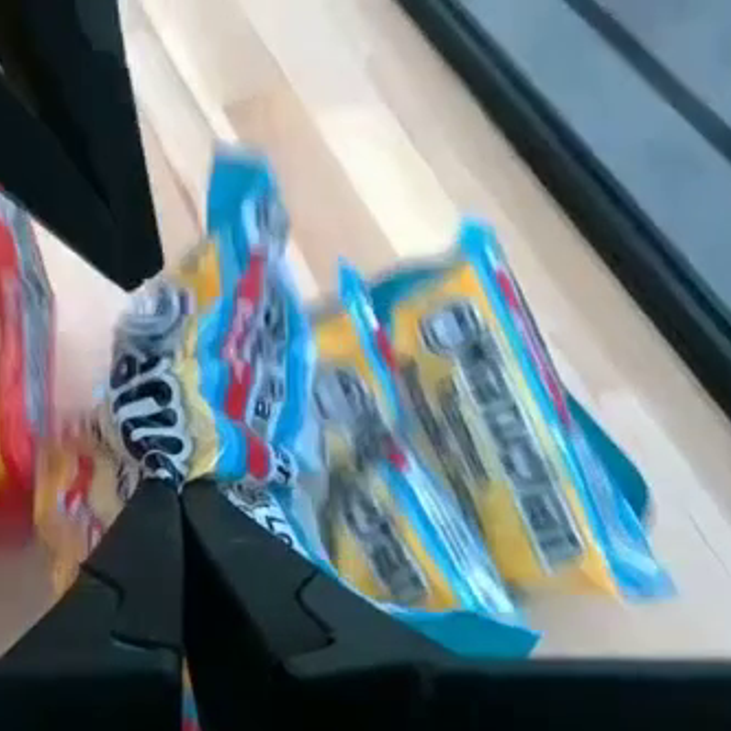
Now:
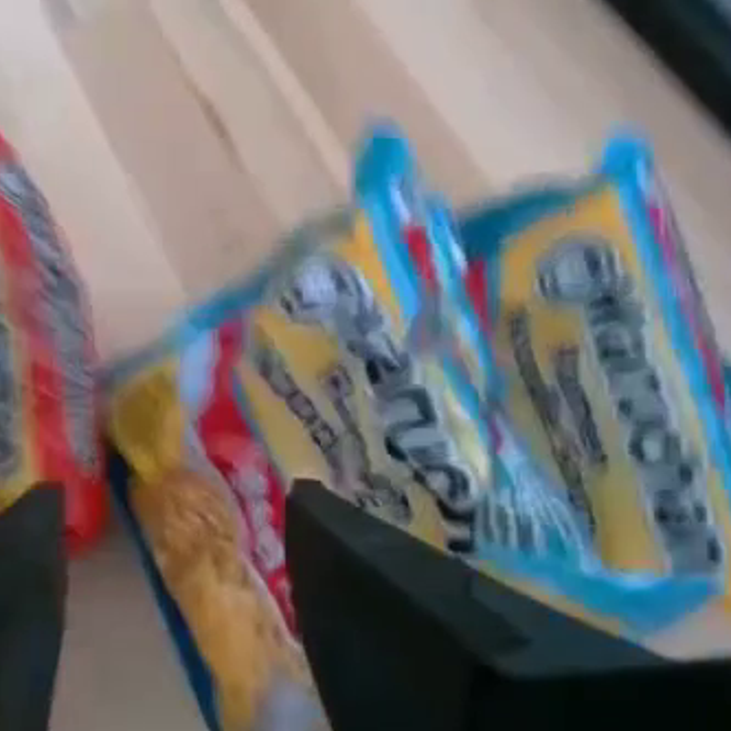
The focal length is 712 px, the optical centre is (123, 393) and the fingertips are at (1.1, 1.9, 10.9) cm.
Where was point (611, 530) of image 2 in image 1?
[495, 531]
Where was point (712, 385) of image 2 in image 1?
[558, 411]
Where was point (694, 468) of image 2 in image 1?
[552, 476]
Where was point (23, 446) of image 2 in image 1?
out of view
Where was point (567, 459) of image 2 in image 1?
[458, 478]
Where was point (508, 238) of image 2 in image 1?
[398, 303]
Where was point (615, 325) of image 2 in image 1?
[482, 367]
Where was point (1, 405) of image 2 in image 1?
out of view
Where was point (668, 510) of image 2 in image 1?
[536, 511]
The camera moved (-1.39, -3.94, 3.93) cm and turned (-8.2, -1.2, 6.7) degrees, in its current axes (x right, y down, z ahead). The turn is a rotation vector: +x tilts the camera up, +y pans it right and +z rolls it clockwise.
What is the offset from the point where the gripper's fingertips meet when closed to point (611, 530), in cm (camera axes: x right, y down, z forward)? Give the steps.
Match in image 1: (495, 531)
Lens distortion: small
With the camera's turn undone = (495, 531) rotated by (8.2, 1.2, -6.7) degrees = (517, 384)
Shift in y = 384 - 530 = -146 px
Pixels from centre = 384 - 393 = -9 px
Depth = (focal length * move down - pixels from centre * move ahead) / shift = (712 * (-3.94) - (-9) * 3.93) / (-146) = (-2805.28 - (-35.37)) / (-146) = -2769.91 / (-146) = 19.0 cm
Right of the camera ~ 13.2 cm
Down from the camera ~ 3.7 cm
From the fingertips = (right, down, depth) - fingertips = (13.2, 3.7, 19.0) - (1.1, 1.9, 10.9) = (12.1, 1.8, 8.1) cm
Would closing now pinch that exact spot? no
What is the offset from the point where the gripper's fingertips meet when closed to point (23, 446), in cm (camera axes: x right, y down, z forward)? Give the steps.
Match in image 1: out of view, so can't triangulate
Depth by eye ~ 20.1 cm
Right of the camera = (x - centre x) * depth / focal length = (23 - 123) * 20.1 / 712 = -2.8 cm
Down from the camera = (y - centre y) * depth / focal length = (446 - 393) * 20.1 / 712 = 1.5 cm
From the fingertips = (right, down, depth) - fingertips = (-2.8, 1.5, 20.1) - (1.1, 1.9, 10.9) = (-3.9, -0.4, 9.2) cm
Would closing now pinch that exact spot? no
